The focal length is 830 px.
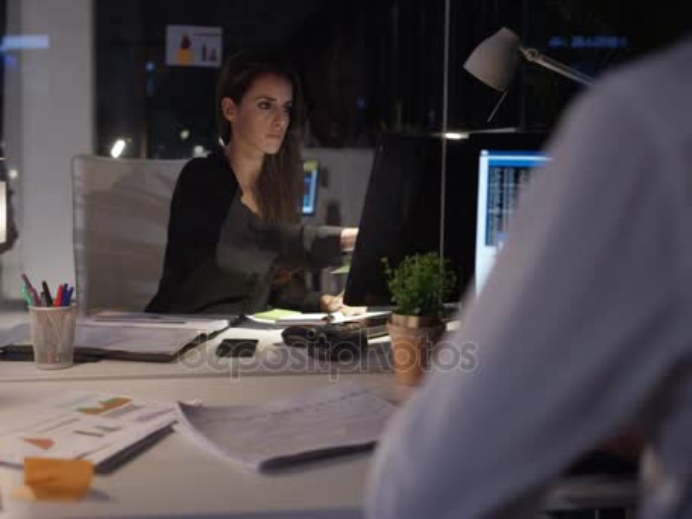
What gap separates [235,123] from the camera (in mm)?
2248

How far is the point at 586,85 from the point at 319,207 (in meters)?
0.87

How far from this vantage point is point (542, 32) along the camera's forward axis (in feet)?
10.3

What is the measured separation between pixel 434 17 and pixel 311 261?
1261 mm

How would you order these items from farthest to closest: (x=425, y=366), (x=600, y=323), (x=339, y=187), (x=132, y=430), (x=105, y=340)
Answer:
1. (x=339, y=187)
2. (x=105, y=340)
3. (x=425, y=366)
4. (x=132, y=430)
5. (x=600, y=323)

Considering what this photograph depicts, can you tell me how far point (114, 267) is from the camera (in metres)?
2.21

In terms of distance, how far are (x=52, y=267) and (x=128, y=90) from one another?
0.71 m

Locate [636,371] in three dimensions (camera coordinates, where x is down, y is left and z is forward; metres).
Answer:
(0.07, -0.19, 0.55)

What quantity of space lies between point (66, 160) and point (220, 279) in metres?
0.54

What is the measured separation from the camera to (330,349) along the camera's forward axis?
1640 millimetres

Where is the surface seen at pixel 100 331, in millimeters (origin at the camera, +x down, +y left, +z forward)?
(156, 532, 1783)

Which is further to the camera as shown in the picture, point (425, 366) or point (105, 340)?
point (105, 340)

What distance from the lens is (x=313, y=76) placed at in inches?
94.7

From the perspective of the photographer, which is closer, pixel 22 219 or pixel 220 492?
pixel 220 492

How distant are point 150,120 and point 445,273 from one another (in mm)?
1334

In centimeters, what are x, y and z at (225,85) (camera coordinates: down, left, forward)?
(-48, 33, 228)

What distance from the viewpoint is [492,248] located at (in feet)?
5.31

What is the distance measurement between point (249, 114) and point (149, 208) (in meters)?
0.37

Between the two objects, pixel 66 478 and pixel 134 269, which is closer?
pixel 66 478

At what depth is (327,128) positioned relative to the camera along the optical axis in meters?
2.65

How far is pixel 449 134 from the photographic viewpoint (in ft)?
5.69

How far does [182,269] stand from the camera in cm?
226

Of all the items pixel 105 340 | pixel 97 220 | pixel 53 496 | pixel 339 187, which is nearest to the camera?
pixel 53 496
